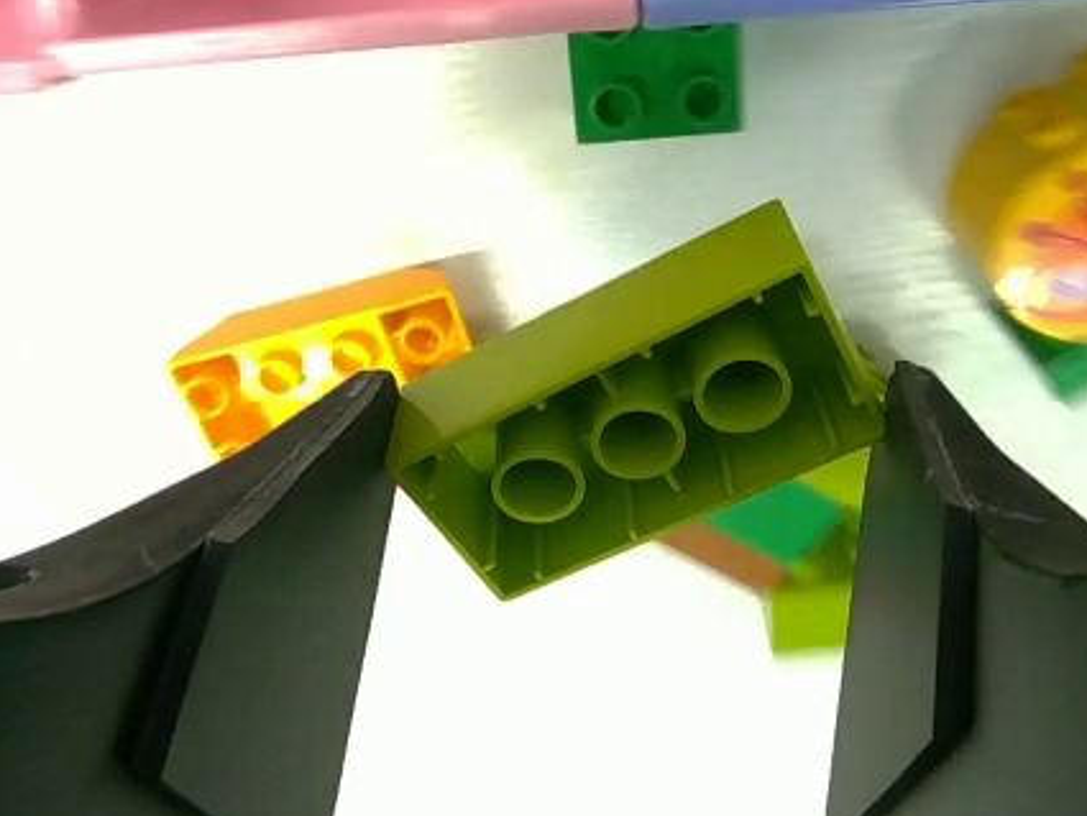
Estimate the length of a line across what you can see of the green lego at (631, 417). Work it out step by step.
True size: about 3.4 cm
Edges: (574, 303), (683, 520)
Size in pixels = sqrt((683 - 574)^2 + (520 - 303)^2) = 243 px
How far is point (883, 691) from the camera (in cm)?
9.5
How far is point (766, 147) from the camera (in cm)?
20.8
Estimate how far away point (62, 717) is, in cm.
6.3
